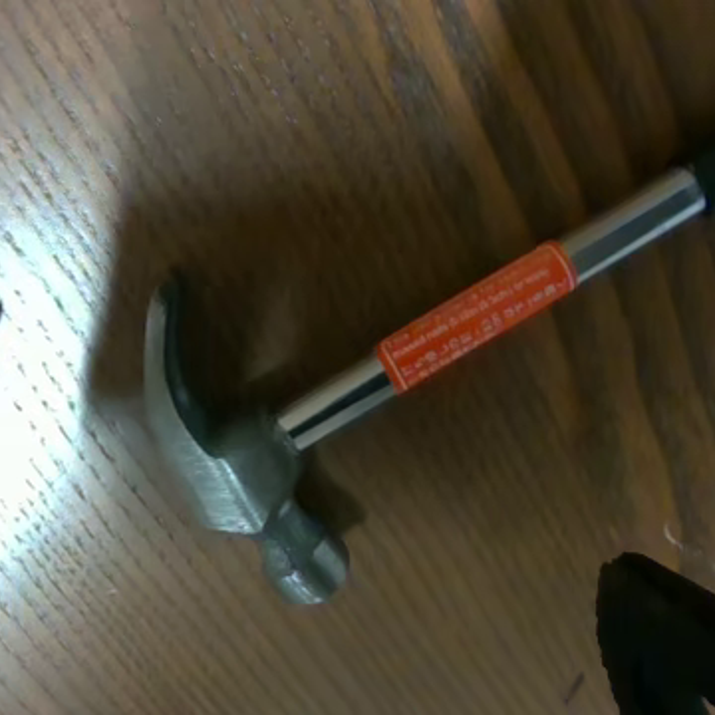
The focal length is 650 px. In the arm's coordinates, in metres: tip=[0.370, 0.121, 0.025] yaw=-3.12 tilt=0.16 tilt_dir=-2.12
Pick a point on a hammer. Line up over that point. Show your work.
Hammer: pixel (231, 453)
Where the gripper would land: (271, 508)
Gap right in the image ~ -0.007 m
Gap up in the image ~ 0.011 m
Image right, in the arm's axes = (cos(yaw), sin(yaw)) = (cos(-3.12), sin(-3.12)) = (-1.000, -0.022)
Image up, in the arm's axes = (-sin(yaw), cos(yaw)) = (0.022, -1.000)
Move = gap right * image right + gap up * image up = -0.007 * (-1.000, -0.022) + 0.011 * (0.022, -1.000) = (0.007, -0.011) m
Goal = tip + move = (0.370, 0.121) + (0.007, -0.011) = (0.377, 0.110) m
Length of the move = sqrt(0.007**2 + (-0.011)**2) = 0.013 m
Lined up before the move (within 0.02 m)? 0.013 < 0.02, so yes
